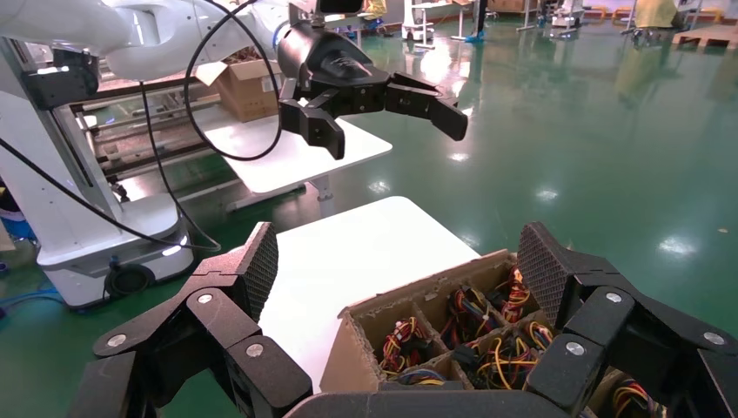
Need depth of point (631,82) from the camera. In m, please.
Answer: 4.16 m
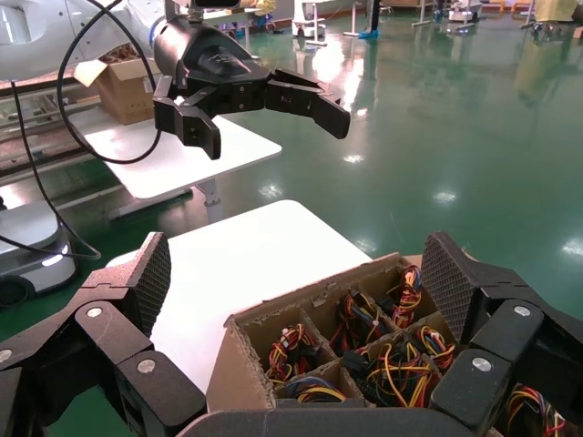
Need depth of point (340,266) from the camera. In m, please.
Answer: 0.98 m
